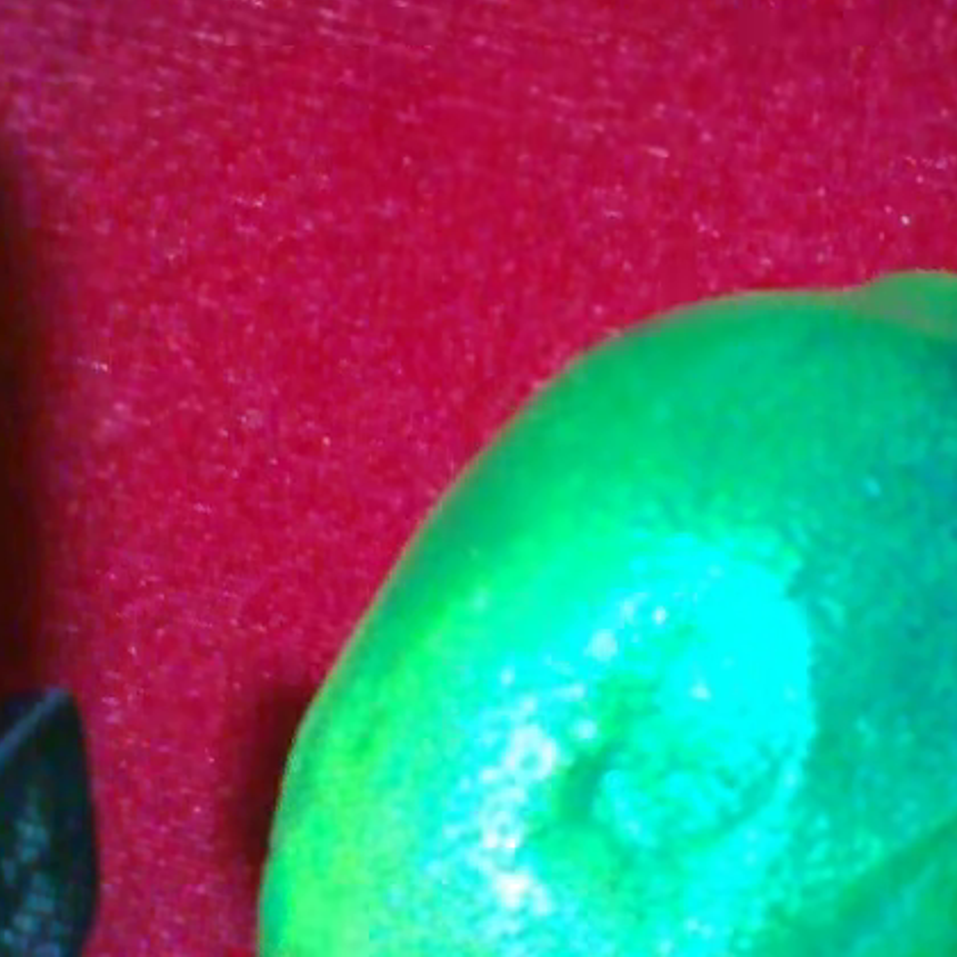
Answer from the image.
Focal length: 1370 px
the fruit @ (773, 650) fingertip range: 1.2 in
